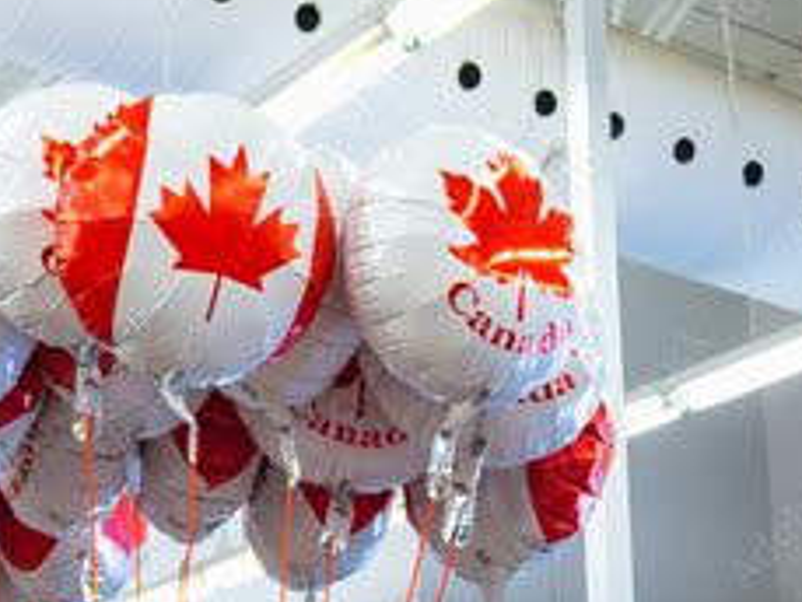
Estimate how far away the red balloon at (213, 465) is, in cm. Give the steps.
Edges: (143, 515), (250, 432)
Actual size: about 28.7 cm
Size in the image = sqrt((250 - 143)^2 + (515 - 432)^2) = 135 px
Focal length: about 2140 px
Distance = focal length * actual size / size in the image = 2140 * 28.7 / 135 = 454.9 cm
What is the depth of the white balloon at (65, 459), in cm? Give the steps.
Edges: (108, 428), (54, 535)
Actual size: about 24.9 cm
Size in the image = sqrt((108 - 54)^2 + (535 - 428)^2) = 120 px
Distance = focal length * actual size / size in the image = 2140 * 24.9 / 120 = 444.1 cm
